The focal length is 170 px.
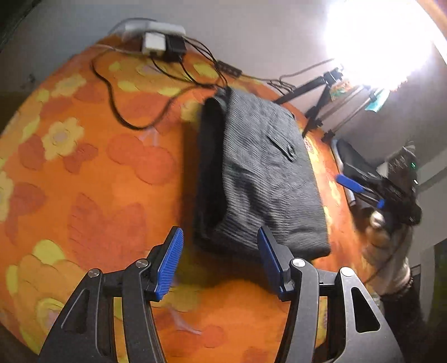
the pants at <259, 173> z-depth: 16.6 centimeters
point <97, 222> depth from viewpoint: 12.5 centimeters
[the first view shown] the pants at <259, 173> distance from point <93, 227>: 16.6 centimeters
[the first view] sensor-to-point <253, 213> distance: 15.0 centimeters
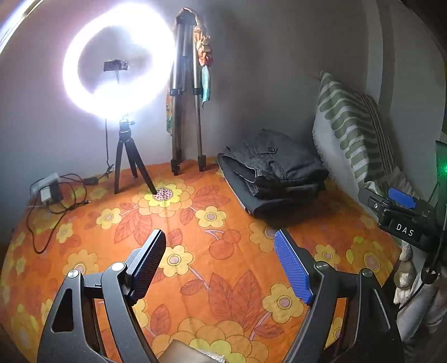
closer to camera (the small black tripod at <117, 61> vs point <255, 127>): The small black tripod at <117, 61>
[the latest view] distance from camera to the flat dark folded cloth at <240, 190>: 37.2 centimeters
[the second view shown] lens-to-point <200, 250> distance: 29.3 centimeters
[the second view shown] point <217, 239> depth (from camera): 31.7 centimeters
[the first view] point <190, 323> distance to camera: 12.1 centimeters
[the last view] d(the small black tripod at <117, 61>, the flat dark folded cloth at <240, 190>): 43.6 centimeters
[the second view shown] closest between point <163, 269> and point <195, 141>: Point <163, 269>
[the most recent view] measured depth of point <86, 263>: 23.0 centimeters
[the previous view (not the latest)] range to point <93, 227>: 12.1 centimeters
